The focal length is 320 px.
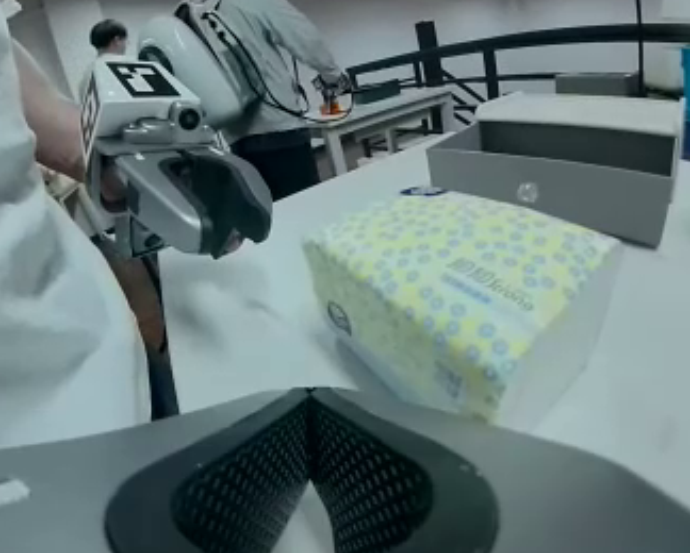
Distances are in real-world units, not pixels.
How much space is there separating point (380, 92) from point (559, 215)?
4.863 feet

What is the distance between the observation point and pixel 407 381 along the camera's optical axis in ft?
0.480

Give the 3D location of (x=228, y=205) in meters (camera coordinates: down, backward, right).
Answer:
(-0.054, -0.229, -0.088)

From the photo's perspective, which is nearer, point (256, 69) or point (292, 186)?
point (256, 69)

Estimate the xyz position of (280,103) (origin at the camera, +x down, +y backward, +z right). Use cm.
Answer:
(-54.9, -90.9, -20.0)

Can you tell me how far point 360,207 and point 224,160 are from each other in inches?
7.69

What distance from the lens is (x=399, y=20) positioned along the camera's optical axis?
10.879 ft

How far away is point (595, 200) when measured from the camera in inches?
9.08

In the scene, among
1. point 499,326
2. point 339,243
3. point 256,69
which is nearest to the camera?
point 499,326

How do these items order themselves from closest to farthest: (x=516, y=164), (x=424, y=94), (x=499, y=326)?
1. (x=499, y=326)
2. (x=516, y=164)
3. (x=424, y=94)

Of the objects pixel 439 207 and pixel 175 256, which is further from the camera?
pixel 175 256

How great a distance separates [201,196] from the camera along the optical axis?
0.783ft

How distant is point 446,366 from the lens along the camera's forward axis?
0.368 ft

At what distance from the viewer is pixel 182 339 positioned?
23.5 cm

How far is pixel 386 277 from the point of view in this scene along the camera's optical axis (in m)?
0.133

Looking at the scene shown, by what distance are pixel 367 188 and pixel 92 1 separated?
379.4 cm

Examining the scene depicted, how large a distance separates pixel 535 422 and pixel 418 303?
8.8 cm

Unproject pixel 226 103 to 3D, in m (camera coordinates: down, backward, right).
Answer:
(-0.486, -0.779, -0.328)

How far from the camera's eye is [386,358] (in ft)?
0.508

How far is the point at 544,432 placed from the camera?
136 millimetres

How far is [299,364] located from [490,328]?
132mm

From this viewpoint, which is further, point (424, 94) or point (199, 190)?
point (424, 94)

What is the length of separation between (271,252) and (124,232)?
0.487 ft
